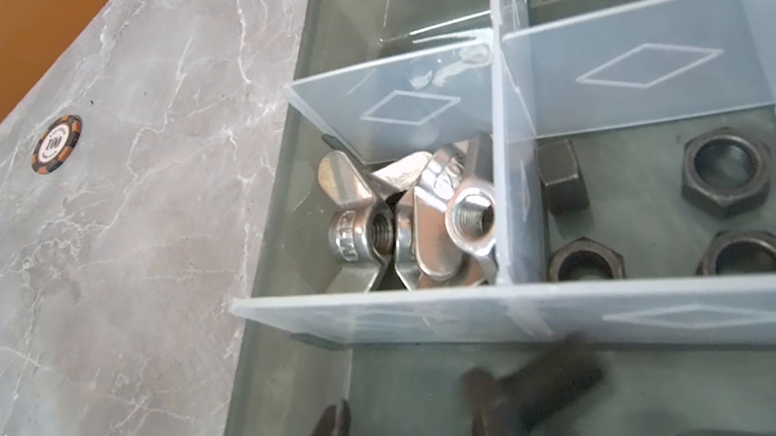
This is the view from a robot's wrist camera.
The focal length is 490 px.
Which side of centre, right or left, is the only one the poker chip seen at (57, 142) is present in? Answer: Left
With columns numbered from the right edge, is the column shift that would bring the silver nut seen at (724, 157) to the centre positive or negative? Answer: Positive
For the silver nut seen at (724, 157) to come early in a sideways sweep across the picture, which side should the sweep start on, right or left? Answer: Right
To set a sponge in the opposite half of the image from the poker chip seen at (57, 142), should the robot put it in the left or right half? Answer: Right
